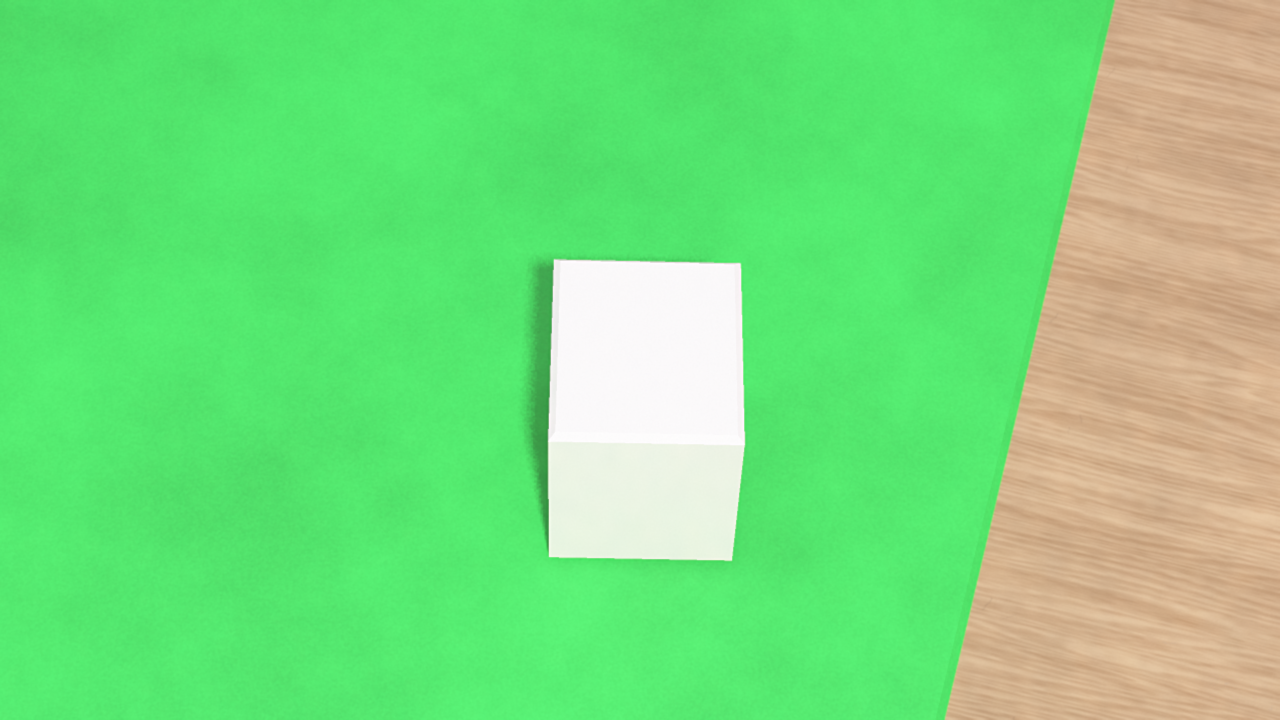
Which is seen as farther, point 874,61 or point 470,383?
point 874,61

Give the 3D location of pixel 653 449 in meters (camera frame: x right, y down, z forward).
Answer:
(0.003, 0.018, 0.517)

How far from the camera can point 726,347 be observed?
0.528m

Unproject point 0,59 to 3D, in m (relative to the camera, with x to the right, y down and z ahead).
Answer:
(-0.160, -0.075, 0.633)

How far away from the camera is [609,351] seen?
0.526 m

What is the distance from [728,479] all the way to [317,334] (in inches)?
4.56

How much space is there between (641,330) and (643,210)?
87 mm

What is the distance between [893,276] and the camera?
601 millimetres

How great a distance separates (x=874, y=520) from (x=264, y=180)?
17.2 centimetres

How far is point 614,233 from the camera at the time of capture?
1.990 feet

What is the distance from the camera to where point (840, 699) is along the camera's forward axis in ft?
1.761

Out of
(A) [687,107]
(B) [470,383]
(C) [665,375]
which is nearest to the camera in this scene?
(C) [665,375]

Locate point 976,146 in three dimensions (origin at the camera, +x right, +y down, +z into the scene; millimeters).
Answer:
(83, -53, 625)

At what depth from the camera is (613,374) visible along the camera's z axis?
52.3 cm

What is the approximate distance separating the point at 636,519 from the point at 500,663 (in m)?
0.042

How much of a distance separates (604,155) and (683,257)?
36 mm

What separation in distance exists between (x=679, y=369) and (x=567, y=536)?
0.159ft

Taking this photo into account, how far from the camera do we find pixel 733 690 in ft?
1.763

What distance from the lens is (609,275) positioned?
0.537m

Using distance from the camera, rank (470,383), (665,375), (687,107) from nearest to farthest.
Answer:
1. (665,375)
2. (470,383)
3. (687,107)

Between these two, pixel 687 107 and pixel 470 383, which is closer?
pixel 470 383

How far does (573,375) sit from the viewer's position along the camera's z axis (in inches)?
20.57

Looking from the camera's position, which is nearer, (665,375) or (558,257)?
(665,375)
